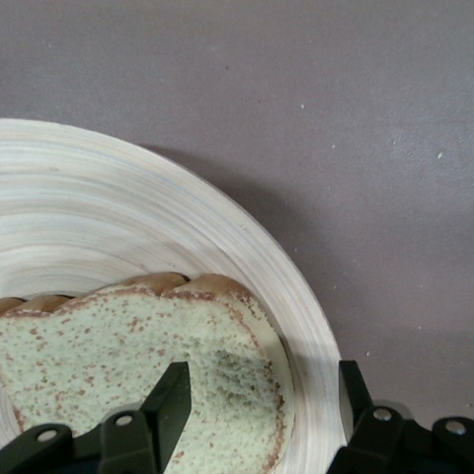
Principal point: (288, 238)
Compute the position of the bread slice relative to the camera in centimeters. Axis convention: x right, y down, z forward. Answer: (-10.0, 5.6, 17.5)
